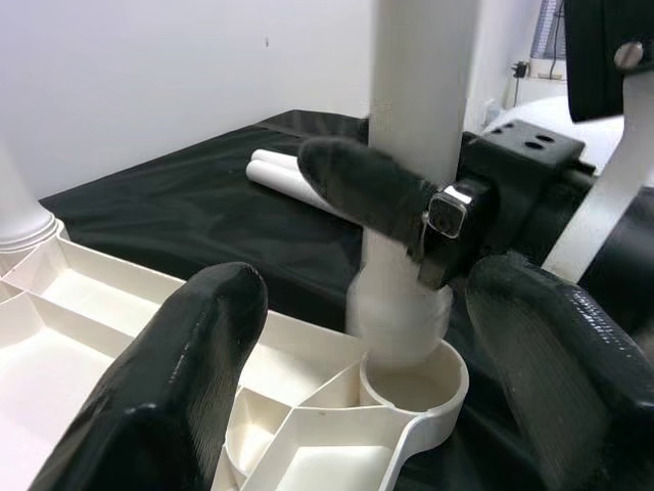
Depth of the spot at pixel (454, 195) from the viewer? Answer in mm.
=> 117mm.
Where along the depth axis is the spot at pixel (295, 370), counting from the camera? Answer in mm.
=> 257mm.
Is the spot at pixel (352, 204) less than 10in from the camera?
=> Yes.
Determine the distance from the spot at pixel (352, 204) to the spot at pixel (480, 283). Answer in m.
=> 0.053m.
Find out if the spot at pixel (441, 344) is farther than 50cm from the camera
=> No.
